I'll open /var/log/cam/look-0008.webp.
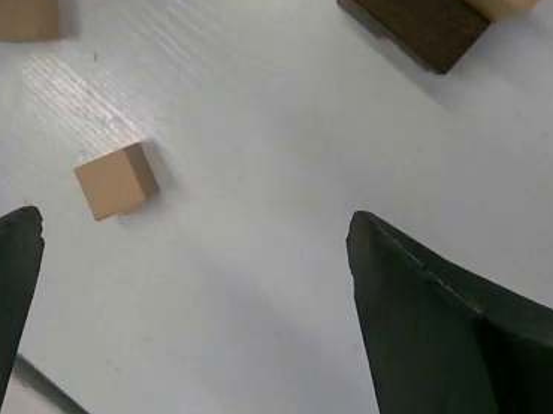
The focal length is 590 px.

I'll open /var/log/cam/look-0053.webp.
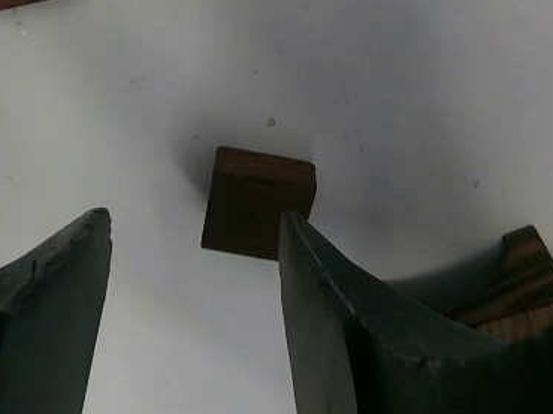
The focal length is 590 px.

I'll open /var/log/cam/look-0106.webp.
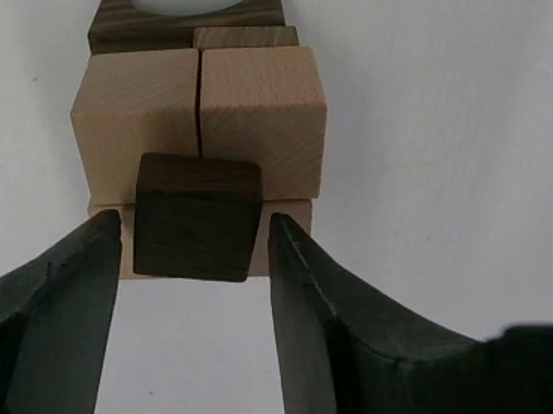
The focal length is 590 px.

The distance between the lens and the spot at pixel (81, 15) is 19.2 centimeters.
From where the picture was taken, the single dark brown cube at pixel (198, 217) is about 14.2 centimeters away.
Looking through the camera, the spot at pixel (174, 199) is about 13.7 centimeters away.
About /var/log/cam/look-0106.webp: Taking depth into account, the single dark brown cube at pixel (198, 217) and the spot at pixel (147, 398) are 25.7 centimeters apart.
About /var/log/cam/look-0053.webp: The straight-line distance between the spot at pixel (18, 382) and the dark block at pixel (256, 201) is 9.6 centimeters.
